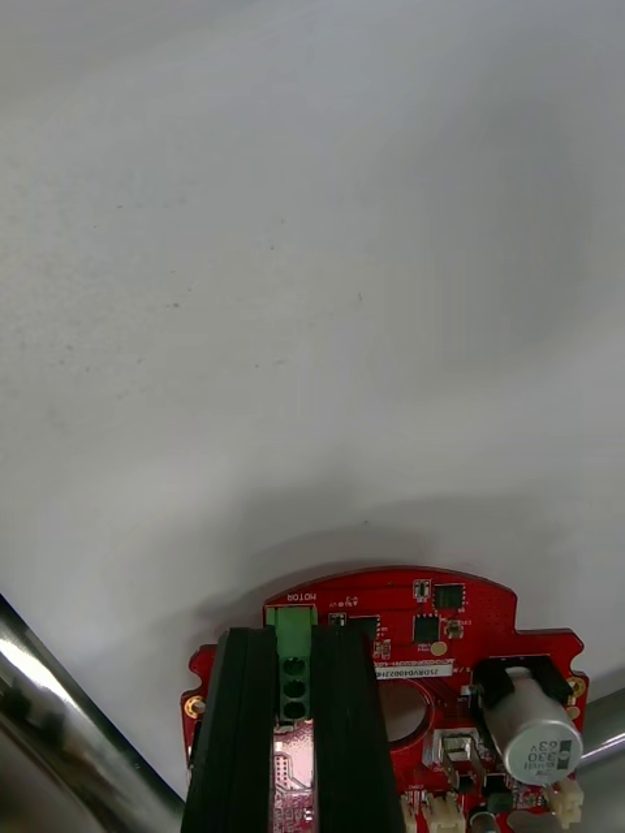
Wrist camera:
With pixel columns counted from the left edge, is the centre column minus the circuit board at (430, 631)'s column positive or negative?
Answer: negative
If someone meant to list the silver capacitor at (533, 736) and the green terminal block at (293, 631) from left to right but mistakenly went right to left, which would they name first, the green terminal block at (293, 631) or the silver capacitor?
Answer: the silver capacitor
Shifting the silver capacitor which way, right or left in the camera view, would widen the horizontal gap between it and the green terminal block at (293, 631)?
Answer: right
